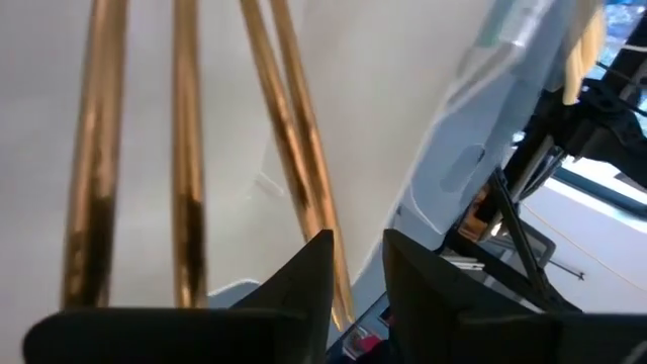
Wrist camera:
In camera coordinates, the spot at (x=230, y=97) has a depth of 15 cm.
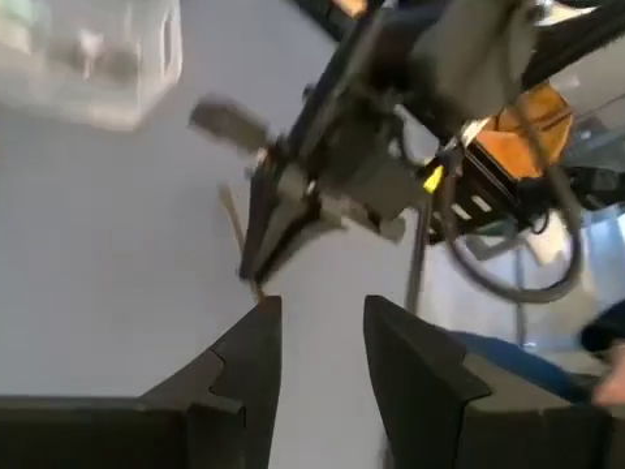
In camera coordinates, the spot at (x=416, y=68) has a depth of 23 cm.
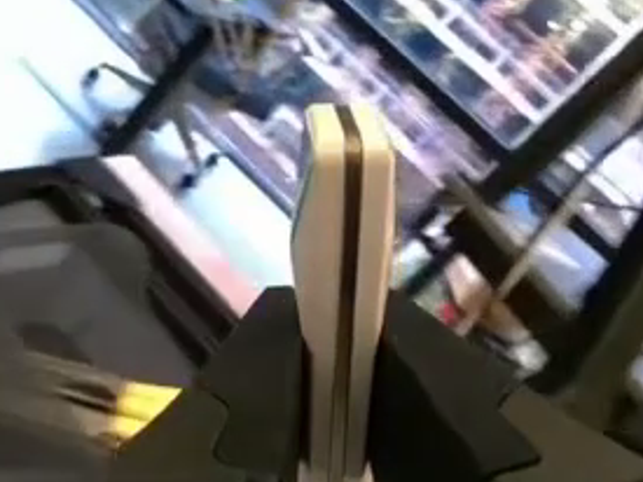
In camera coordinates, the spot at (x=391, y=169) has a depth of 8 cm.
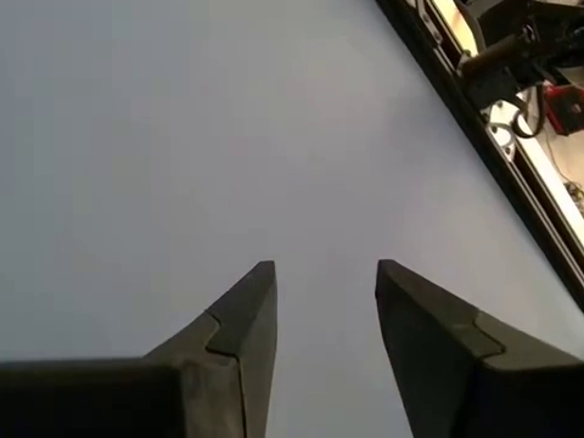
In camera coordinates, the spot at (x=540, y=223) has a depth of 48 cm.
